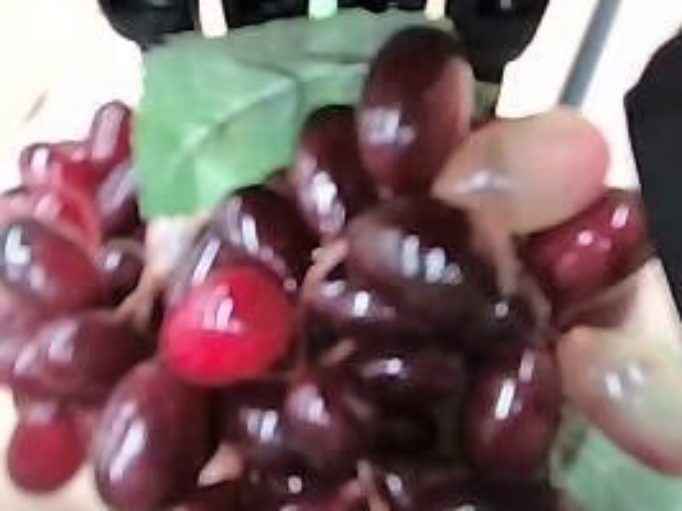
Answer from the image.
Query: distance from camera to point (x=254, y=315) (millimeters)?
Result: About 124 millimeters from the camera.
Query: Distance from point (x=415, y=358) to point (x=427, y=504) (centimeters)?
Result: Straight line: 2.2 centimeters.
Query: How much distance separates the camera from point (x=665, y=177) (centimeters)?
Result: About 6.7 centimeters from the camera.
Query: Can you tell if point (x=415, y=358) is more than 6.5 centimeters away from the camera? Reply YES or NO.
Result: YES
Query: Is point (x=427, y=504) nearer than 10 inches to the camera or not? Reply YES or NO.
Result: YES
